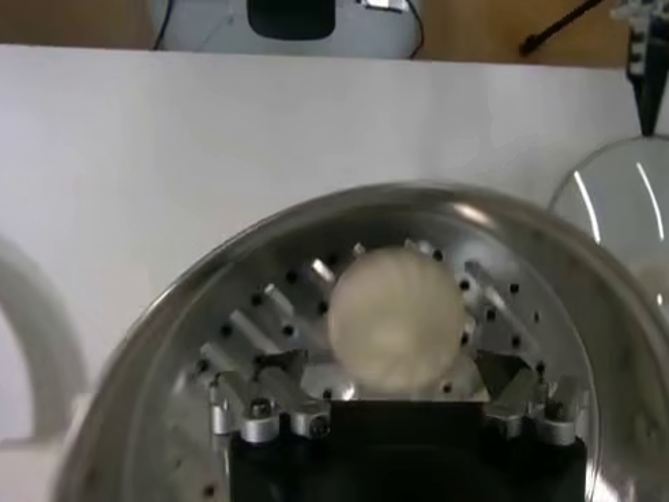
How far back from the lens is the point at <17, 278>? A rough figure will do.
37 centimetres
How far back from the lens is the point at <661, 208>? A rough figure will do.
44 centimetres
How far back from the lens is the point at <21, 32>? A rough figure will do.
105 centimetres
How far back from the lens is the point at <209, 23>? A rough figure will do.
90 centimetres
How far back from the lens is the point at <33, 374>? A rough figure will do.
37 centimetres
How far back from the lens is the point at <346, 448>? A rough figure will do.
14 centimetres
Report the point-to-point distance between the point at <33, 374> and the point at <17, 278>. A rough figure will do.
8 centimetres
